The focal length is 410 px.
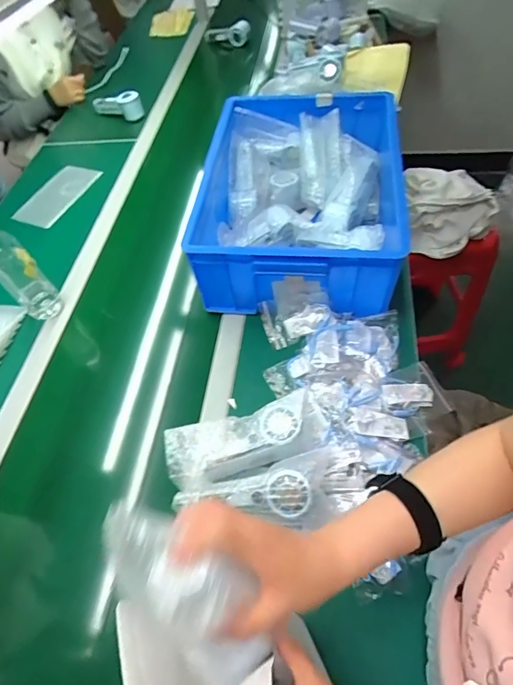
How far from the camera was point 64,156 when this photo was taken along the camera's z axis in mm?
1200

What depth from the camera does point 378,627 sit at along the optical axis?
475mm

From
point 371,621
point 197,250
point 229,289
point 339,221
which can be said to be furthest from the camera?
point 339,221

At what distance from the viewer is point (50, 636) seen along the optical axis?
0.736 meters

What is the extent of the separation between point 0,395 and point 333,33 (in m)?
1.290

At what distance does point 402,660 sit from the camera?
0.455 metres

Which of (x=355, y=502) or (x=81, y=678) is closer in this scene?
(x=355, y=502)

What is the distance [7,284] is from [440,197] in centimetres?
96.1

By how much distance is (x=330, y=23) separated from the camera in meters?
1.184

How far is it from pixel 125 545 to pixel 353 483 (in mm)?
357

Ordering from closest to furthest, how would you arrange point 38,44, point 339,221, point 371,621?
point 371,621
point 339,221
point 38,44

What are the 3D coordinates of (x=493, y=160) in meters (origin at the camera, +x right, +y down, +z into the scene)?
(1.108, -0.849, 1.910)

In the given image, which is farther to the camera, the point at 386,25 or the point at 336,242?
the point at 386,25

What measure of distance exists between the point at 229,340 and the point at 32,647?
636 mm

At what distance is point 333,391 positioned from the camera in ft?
2.059

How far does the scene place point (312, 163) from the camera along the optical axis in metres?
0.828

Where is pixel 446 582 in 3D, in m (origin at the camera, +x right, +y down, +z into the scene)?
(0.191, 0.240, 0.409)

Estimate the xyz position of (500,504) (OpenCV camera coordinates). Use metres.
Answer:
(0.217, 0.144, 0.363)

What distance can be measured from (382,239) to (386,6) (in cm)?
97.2

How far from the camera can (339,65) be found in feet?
3.243

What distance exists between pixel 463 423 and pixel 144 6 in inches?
80.30

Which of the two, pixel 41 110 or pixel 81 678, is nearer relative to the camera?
pixel 81 678

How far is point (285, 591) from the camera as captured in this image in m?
0.293
